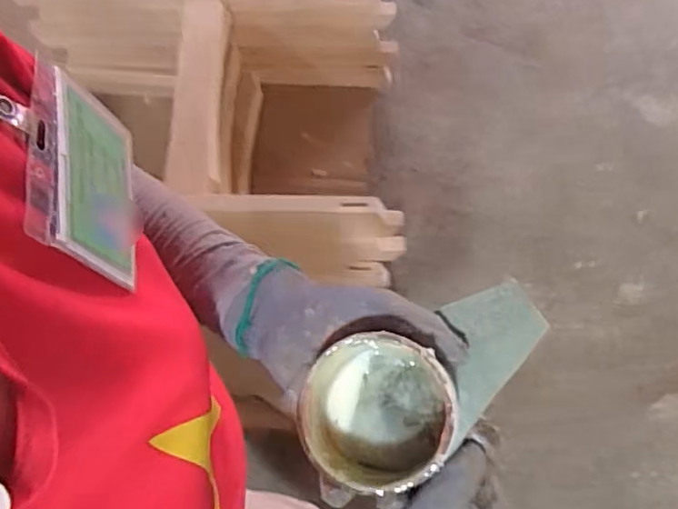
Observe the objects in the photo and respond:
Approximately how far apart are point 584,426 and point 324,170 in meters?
0.807

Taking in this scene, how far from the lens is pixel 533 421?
1.373 m

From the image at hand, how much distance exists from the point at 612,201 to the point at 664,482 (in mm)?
666

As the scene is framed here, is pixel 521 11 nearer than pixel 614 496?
No

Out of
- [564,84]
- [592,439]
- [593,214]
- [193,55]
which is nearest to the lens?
[193,55]

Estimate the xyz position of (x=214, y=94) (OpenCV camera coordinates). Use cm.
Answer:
(-25.4, -32.5, 126.8)

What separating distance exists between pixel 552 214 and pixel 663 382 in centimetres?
46.2

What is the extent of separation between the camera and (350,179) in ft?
4.666

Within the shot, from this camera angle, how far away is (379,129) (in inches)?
63.13

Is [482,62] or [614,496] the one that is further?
[482,62]

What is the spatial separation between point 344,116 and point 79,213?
1207 mm

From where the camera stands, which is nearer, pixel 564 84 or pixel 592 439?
pixel 592 439

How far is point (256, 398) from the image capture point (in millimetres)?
1170

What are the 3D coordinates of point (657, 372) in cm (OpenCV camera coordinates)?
(71.9, 26.6, 141.1)

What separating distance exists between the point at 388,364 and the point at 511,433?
43.64 inches

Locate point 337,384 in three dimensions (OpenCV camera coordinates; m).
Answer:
(-0.001, 0.076, 0.366)

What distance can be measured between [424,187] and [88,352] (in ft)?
4.438

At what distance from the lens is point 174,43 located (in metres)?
1.381

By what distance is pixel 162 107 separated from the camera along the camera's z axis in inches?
60.22

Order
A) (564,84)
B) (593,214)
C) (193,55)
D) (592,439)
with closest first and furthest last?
1. (193,55)
2. (592,439)
3. (593,214)
4. (564,84)

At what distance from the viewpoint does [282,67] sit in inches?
57.20

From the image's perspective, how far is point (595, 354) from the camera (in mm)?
1434

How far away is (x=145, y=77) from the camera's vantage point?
4.793 feet
